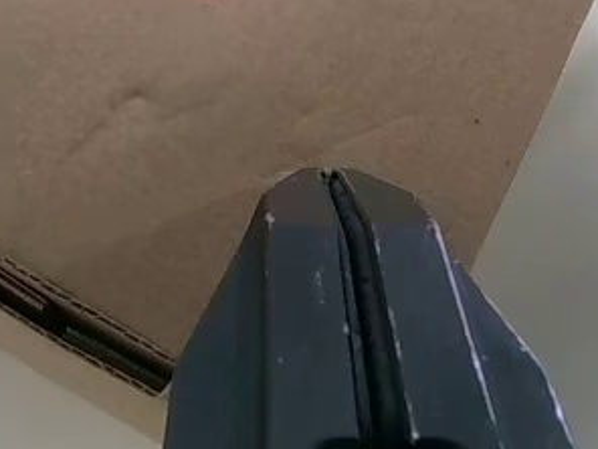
pixel column 277, row 77 camera distance - 11cm
lens-to-pixel column 453, row 176 distance - 11cm
3D distance between pixel column 403, row 75 and pixel column 223, row 166 - 3cm
measured depth of pixel column 27, row 3 - 11cm
